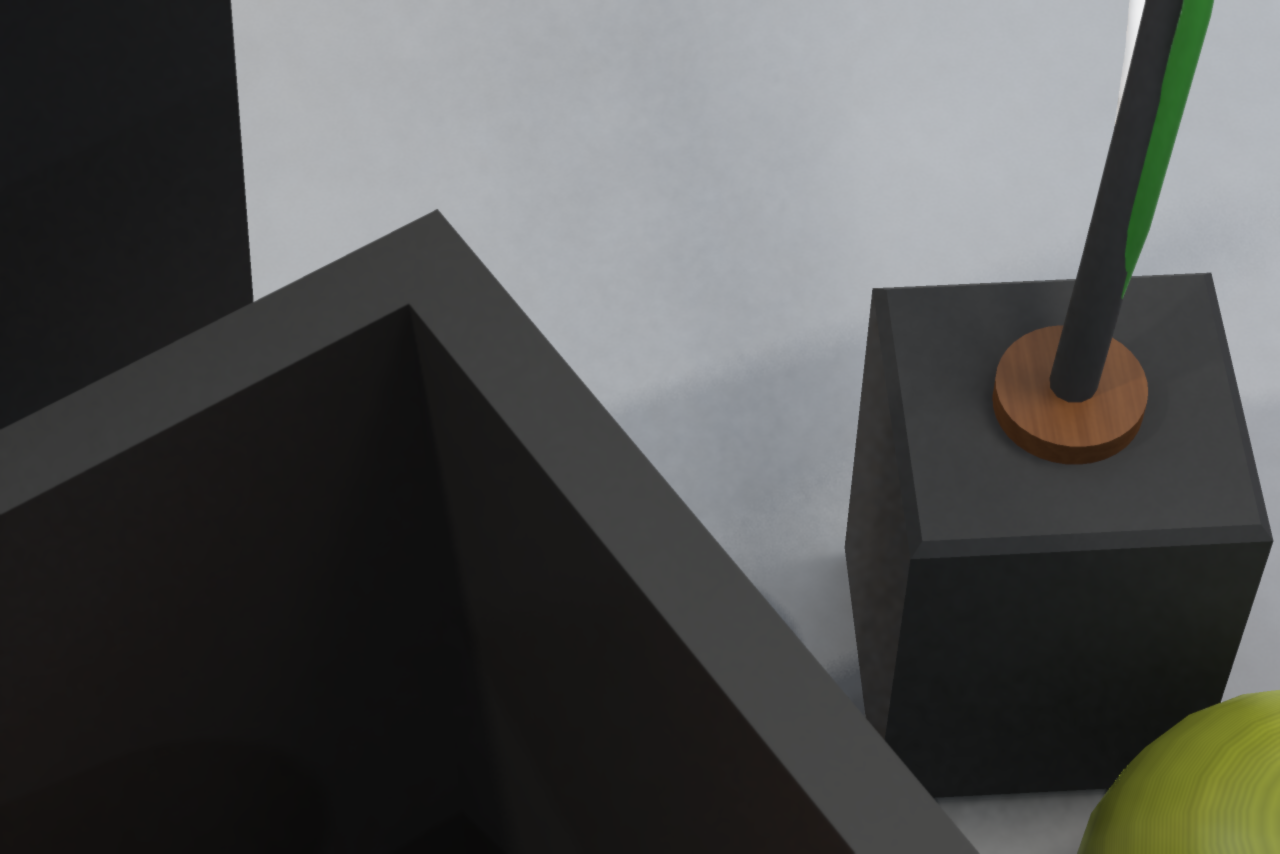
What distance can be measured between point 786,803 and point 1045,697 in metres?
0.16

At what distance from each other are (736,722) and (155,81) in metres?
0.14

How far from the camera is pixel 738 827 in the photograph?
1.151 feet

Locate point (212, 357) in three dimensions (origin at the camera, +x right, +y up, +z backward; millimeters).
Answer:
(-54, 9, -360)

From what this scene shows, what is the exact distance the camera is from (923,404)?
0.46 m

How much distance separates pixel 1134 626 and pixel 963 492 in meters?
0.04

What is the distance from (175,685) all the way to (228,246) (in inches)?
3.32

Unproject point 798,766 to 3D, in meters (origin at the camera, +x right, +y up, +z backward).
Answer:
(0.018, -0.039, -0.325)

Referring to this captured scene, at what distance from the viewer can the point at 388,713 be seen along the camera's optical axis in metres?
0.44

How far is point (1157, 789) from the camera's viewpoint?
1.459 feet

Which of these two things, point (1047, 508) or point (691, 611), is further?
point (1047, 508)

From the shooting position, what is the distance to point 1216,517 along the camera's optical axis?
451 millimetres

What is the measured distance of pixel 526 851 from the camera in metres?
0.45

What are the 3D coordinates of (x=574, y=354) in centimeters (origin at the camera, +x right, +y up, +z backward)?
(-1.3, 1.5, -57.5)

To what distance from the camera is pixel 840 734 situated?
0.33 metres

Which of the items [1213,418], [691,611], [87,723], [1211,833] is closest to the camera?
[691,611]

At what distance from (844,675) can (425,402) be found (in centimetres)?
17.2

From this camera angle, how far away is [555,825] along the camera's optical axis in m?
0.43

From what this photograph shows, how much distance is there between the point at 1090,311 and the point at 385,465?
12.0 centimetres

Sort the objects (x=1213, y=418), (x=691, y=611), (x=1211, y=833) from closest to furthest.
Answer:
(x=691, y=611) < (x=1211, y=833) < (x=1213, y=418)

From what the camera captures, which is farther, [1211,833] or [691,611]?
[1211,833]

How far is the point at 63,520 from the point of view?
35.4cm

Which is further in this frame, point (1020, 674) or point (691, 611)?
point (1020, 674)
